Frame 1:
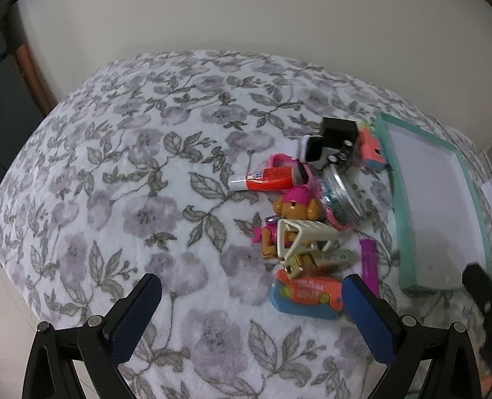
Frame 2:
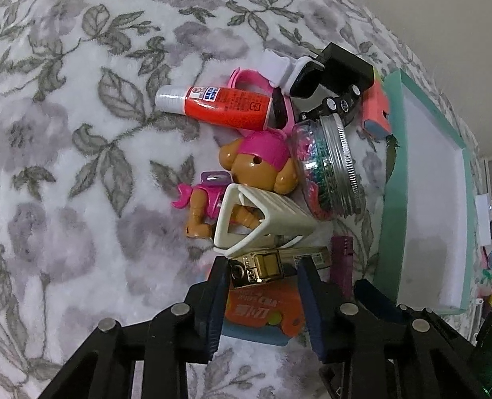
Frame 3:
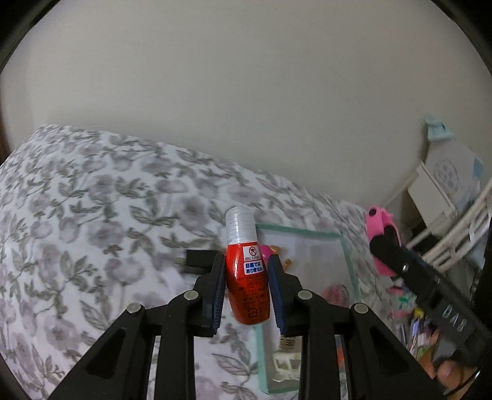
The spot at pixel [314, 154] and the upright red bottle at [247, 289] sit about 46.5 cm from each other.
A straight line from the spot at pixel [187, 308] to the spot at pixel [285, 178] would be 49.4 cm long.
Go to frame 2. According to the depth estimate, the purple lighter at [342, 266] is 17.6 cm from the camera.
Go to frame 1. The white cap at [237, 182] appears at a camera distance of 24.1 cm.
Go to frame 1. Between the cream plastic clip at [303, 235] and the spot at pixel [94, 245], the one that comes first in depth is the cream plastic clip at [303, 235].
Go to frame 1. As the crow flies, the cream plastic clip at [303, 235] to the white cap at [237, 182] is 10.3 cm.
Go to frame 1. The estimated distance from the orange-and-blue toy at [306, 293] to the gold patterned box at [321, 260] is 3.5 cm.
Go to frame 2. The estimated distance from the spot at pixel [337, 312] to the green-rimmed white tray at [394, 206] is 17.6 cm.
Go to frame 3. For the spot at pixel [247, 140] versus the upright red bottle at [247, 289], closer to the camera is the upright red bottle at [247, 289].
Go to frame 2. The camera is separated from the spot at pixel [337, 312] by 7.1 cm.
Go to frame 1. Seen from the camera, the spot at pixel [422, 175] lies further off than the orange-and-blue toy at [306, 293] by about 9.7 cm.
